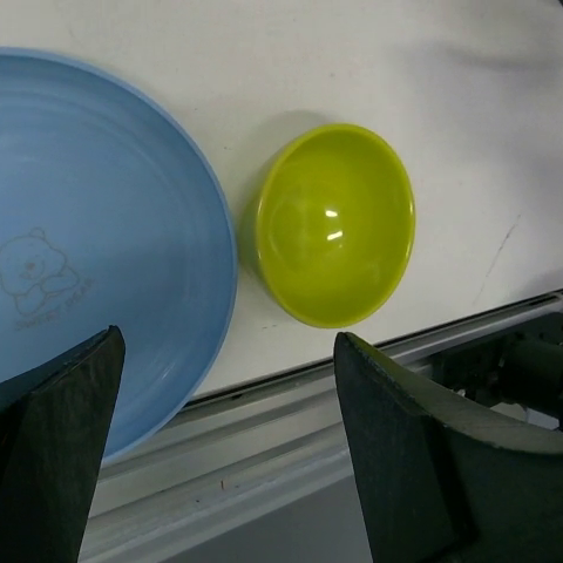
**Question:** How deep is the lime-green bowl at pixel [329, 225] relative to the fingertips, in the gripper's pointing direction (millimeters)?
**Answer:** The lime-green bowl at pixel [329, 225] is 138 mm ahead.

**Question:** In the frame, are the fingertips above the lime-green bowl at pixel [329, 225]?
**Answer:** No.

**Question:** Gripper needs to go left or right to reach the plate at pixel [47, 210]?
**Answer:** Left for the plate at pixel [47, 210].

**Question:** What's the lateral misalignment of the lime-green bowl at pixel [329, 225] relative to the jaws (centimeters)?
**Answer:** Best guess: 5.9 cm right.

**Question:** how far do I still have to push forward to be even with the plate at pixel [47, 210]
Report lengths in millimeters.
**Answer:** 90 mm.

